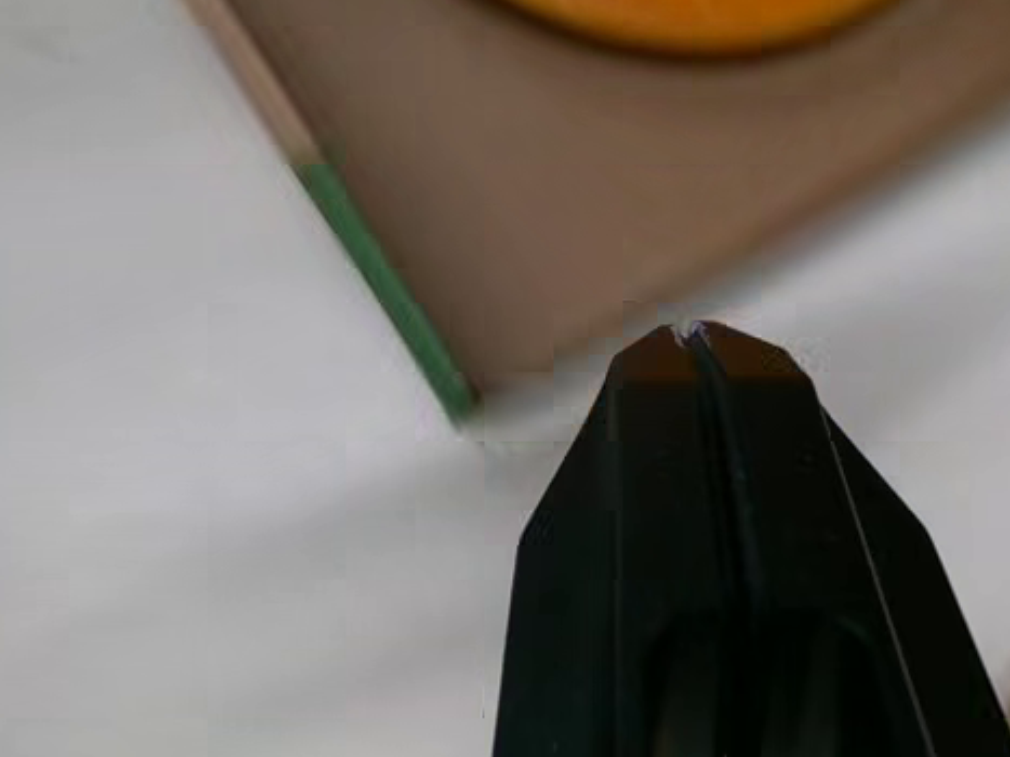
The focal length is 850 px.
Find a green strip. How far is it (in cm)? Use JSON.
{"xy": [323, 182], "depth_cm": 15.9}
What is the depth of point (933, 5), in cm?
22.4
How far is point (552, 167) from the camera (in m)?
0.20
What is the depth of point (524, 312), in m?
0.19
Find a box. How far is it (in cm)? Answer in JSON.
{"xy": [524, 176], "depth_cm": 19.3}
